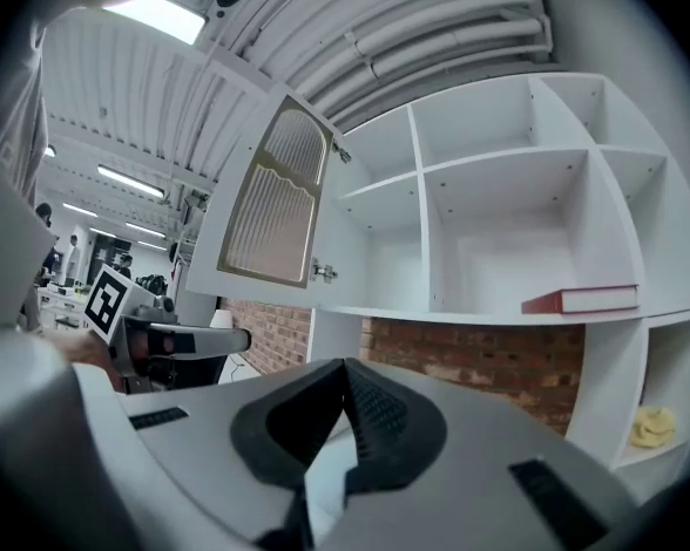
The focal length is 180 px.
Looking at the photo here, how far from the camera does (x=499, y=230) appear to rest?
0.418 metres

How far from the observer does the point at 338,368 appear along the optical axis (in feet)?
0.307

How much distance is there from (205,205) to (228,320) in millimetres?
2272

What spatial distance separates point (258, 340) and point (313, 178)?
1215 millimetres

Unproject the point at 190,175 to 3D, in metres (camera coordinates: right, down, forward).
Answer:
(-2.338, -1.507, 1.941)

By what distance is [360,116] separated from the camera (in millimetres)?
1037

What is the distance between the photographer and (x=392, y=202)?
48.3cm

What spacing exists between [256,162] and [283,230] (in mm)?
173

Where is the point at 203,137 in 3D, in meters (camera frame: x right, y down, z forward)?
(-1.668, -1.616, 1.414)

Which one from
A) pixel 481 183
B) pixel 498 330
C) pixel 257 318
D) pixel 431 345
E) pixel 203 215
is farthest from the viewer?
pixel 203 215

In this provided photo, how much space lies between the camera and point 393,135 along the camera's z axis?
538 millimetres

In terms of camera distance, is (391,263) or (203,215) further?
(203,215)

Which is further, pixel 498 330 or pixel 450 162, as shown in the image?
pixel 498 330

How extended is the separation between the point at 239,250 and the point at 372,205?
38.8 cm

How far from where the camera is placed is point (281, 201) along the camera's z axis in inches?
15.40

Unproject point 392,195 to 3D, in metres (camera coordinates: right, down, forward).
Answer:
(0.131, -0.220, 0.451)

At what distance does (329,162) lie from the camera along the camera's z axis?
0.520 m

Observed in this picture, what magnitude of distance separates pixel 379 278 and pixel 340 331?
0.236 metres

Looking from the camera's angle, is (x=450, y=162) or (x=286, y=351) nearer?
(x=450, y=162)

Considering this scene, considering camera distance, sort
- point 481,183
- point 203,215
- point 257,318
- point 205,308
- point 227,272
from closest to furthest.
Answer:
point 227,272 → point 481,183 → point 257,318 → point 205,308 → point 203,215

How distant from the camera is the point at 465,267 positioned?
470 mm

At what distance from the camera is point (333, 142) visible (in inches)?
21.10

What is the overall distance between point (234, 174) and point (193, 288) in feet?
0.792
